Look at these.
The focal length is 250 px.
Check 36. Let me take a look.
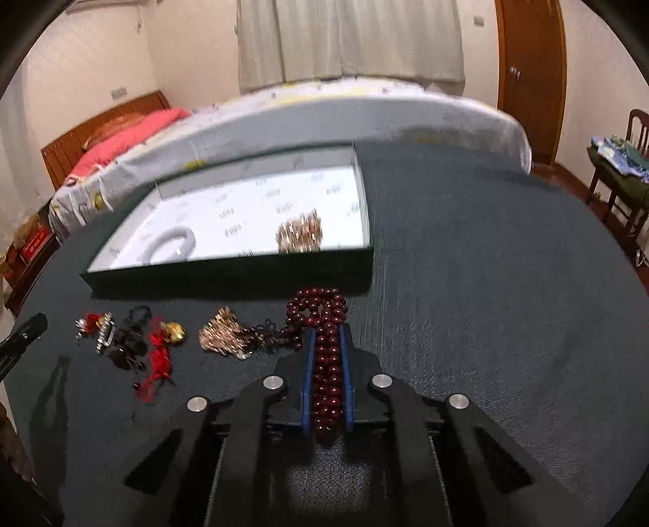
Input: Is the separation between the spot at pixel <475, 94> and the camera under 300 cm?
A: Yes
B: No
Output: A
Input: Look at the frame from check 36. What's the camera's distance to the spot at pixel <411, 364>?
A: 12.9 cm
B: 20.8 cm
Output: A
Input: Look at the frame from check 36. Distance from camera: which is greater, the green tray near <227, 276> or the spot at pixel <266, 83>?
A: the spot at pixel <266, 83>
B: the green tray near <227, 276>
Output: A
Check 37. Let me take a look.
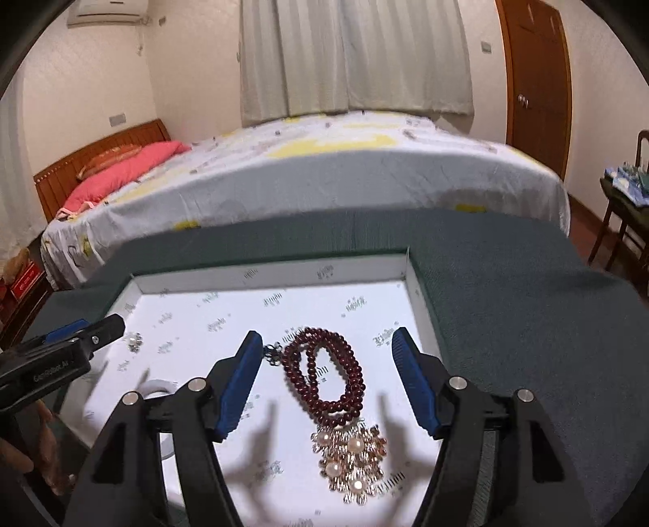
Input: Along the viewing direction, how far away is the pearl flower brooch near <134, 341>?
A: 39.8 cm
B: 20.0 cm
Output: B
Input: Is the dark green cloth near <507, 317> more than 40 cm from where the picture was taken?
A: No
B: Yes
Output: A
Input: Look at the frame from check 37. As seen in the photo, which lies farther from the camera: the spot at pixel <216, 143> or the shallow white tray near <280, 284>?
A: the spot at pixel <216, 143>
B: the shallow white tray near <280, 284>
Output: A
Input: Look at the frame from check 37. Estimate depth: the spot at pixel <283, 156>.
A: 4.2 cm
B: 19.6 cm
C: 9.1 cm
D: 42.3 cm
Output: D
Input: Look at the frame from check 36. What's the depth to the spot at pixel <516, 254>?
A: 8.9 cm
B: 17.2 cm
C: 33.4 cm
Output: B
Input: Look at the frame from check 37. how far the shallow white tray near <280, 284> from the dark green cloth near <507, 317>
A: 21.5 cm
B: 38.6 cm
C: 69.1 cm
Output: A
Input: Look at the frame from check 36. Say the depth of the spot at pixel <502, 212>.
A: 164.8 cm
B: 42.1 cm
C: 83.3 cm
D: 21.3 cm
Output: D
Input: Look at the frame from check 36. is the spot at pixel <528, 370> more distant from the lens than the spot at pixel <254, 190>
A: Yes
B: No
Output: B
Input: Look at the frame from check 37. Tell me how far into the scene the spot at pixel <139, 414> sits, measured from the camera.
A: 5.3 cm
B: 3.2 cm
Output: A
